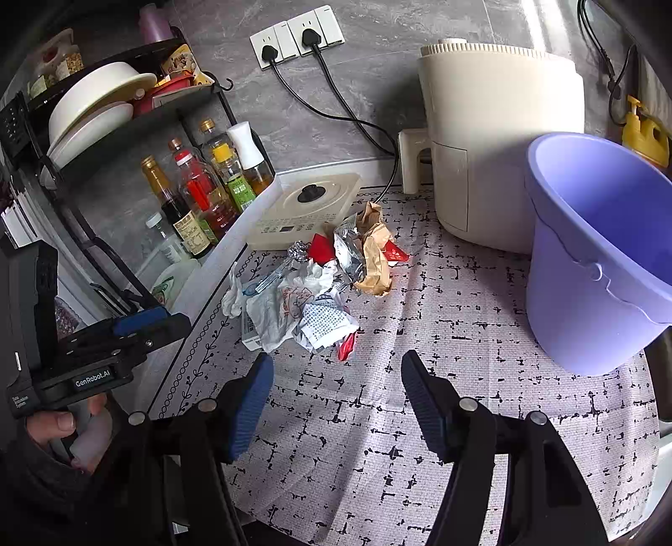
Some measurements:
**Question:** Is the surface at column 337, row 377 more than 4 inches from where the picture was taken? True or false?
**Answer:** True

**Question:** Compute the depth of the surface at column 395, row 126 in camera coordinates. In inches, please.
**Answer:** Around 16.0 inches

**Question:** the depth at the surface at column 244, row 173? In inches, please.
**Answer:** Around 19.3 inches

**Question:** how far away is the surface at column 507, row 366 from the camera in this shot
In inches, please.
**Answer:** Around 7.7 inches

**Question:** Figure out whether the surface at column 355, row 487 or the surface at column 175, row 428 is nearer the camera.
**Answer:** The surface at column 175, row 428

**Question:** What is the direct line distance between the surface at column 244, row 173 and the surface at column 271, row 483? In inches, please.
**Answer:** Around 21.4 inches

